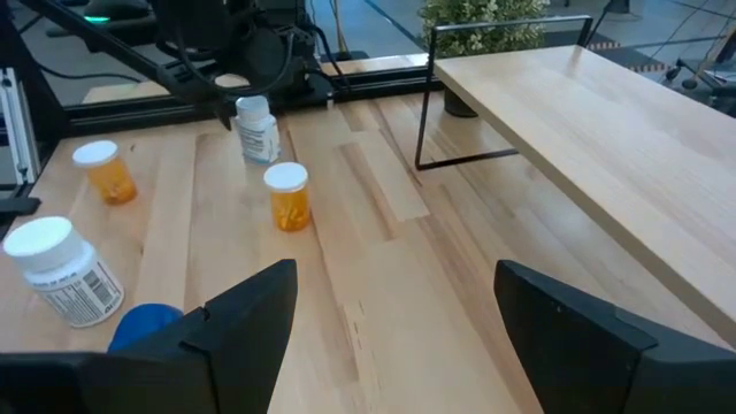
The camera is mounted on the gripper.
shift to point the fingers at the white bottle at pixel (67,275) - 25 centimeters to the left, 9 centimeters down
the orange bottle at pixel (96,156) offset from the fingertips along pointing direction - 31 centimeters
left or right from the jaws to the orange bottle at pixel (96,156) - left
gripper advance to level with the white bottle at pixel (67,275) - 16 centimeters
